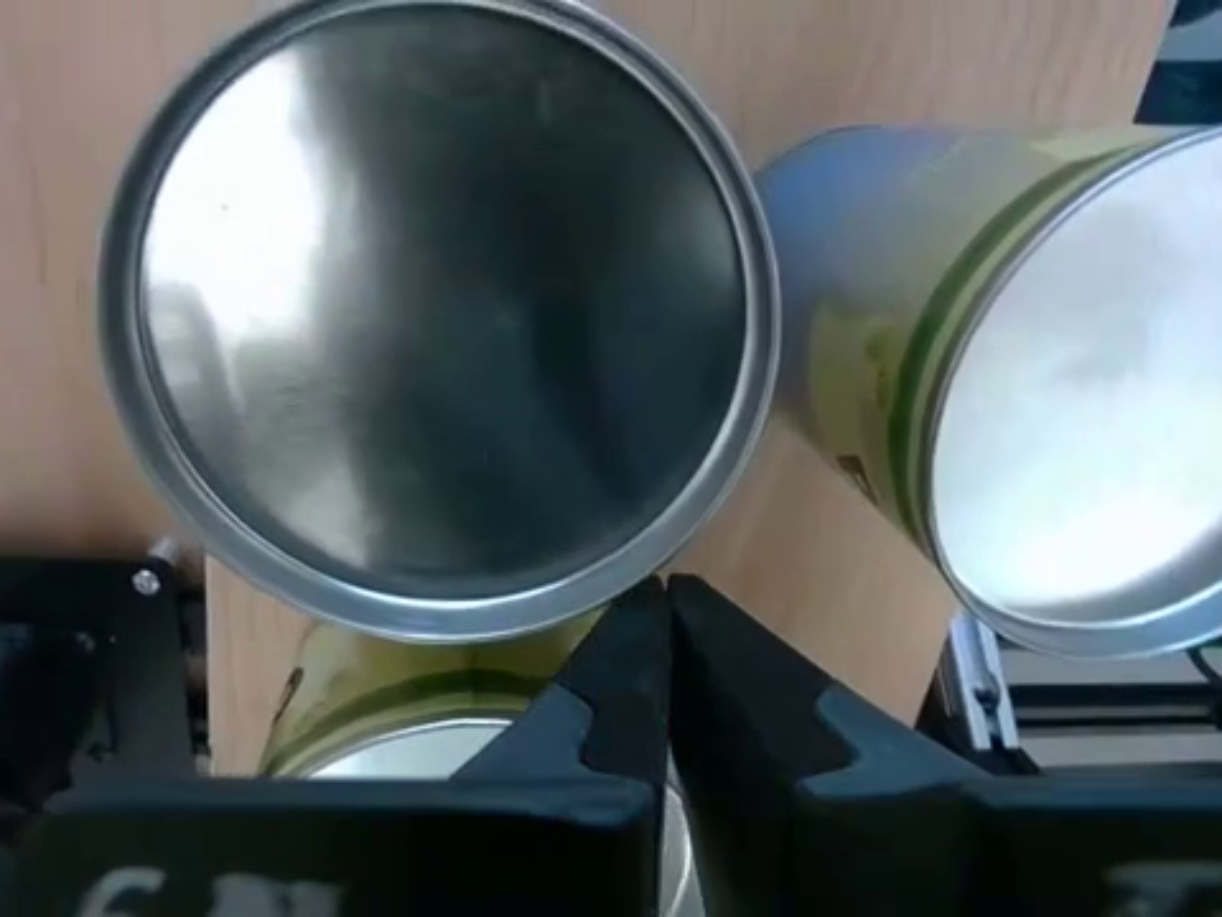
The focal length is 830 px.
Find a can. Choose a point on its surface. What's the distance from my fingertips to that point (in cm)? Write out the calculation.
Where the fingertips would meet: at (653, 611), depth ≈ 11.0 cm
Can: at (1088, 319), depth ≈ 9.6 cm
Forward = object depth − fingertip depth = 9.6 − 11.0 = -1.4 cm
Right of the fingertips ≈ 5.0 cm
Down from the fingertips ≈ -3.6 cm
Distance = √(forward² + right² + down²) = √((-1.4)² + 5.0² + (-3.6)²) = 6.3 cm
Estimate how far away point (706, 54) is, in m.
0.167
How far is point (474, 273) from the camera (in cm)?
9.1
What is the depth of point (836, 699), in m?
0.070
